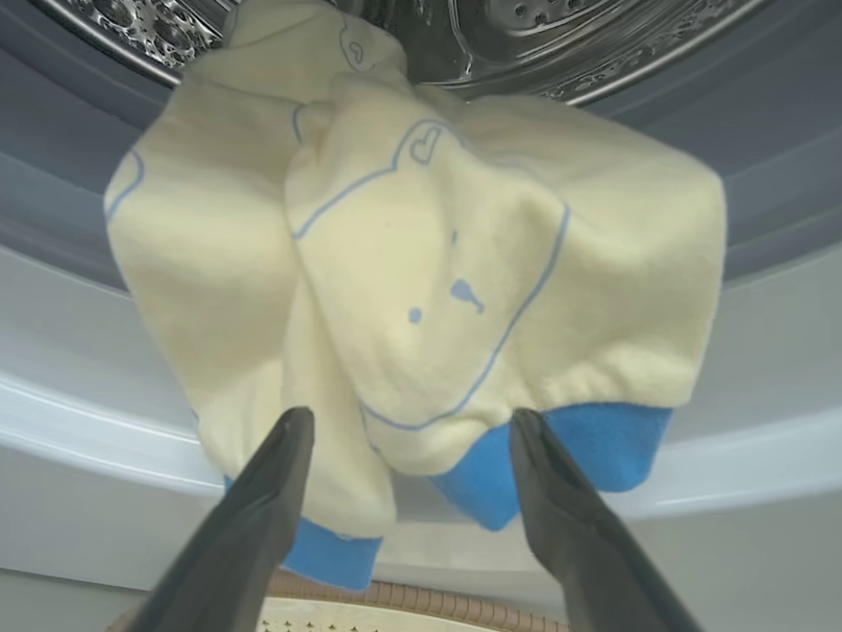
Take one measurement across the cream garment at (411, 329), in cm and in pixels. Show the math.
Real span ≈ 14.8 cm
Opposite edges: (104, 200), (662, 434)
Span in the image = √((662 - 104)² + (434 - 200)²) = 605 px
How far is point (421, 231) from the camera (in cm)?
11.1
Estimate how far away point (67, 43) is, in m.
0.14
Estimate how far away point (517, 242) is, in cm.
10.6
